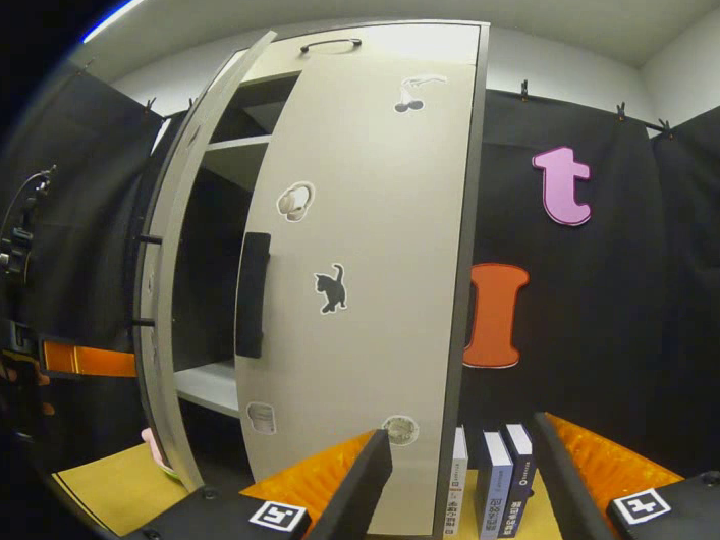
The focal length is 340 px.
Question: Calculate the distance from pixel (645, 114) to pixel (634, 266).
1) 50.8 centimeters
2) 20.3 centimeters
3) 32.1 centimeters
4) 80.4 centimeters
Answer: 4

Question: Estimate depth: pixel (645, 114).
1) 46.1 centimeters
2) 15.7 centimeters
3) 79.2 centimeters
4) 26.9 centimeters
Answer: 3

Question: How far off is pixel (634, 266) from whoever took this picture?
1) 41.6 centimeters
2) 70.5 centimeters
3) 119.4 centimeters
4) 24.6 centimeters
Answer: 2

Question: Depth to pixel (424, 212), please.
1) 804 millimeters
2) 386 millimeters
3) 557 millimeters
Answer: 2

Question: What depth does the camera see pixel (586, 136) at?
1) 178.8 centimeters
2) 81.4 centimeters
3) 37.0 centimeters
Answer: 2

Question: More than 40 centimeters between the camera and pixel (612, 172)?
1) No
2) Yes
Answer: 2

